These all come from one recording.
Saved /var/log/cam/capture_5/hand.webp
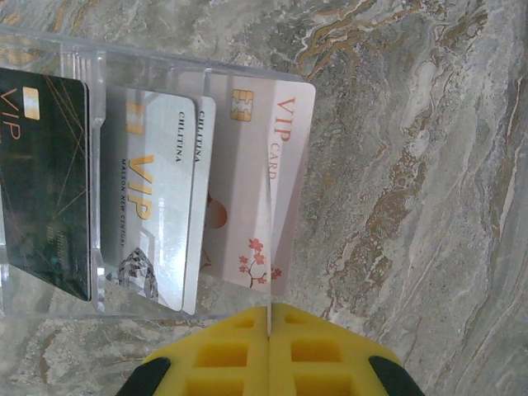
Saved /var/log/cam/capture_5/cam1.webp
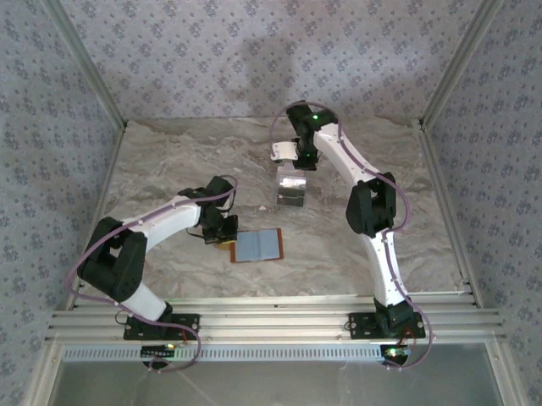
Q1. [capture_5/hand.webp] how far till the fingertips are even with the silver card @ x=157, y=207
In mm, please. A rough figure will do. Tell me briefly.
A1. Approximately 31 mm.

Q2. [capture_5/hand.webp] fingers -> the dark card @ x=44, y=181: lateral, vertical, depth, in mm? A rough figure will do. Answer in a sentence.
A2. You'd move 78 mm left, 29 mm up and 35 mm forward.

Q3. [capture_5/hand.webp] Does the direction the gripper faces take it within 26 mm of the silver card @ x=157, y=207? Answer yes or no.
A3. No

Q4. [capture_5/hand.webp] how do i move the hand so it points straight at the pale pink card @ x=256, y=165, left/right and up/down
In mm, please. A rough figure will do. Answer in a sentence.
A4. Move 4 mm left and 34 mm up to align with the pale pink card @ x=256, y=165.

